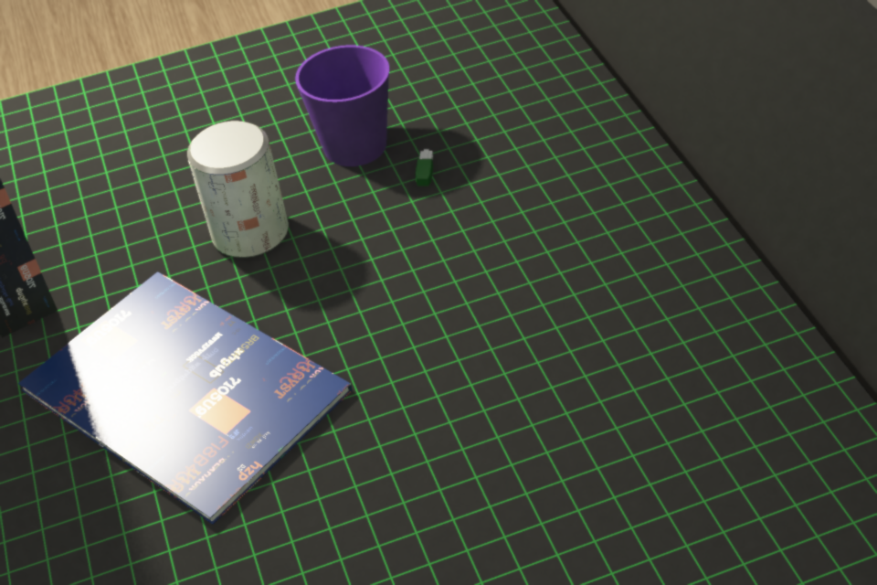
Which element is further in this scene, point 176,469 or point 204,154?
point 204,154

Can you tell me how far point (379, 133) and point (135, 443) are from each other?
406 millimetres

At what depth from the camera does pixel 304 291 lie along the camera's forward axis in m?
1.183

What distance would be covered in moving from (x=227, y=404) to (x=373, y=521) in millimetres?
172

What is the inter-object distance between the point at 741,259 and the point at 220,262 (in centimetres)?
47.9

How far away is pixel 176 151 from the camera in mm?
1347

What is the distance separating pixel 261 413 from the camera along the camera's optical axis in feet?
3.519

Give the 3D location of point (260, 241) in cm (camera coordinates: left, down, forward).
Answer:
(16.5, -4.7, 120.8)

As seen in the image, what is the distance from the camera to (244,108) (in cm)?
138.8

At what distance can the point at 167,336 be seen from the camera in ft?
3.757

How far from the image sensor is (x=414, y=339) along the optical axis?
1129 mm

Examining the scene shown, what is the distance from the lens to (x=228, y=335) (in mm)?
1139

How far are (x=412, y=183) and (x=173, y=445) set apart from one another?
37.1 cm

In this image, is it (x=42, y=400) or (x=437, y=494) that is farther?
(x=42, y=400)

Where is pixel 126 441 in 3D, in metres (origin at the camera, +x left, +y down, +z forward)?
(0.256, 0.122, 1.066)

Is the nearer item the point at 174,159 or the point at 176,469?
the point at 176,469

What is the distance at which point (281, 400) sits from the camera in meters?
1.081
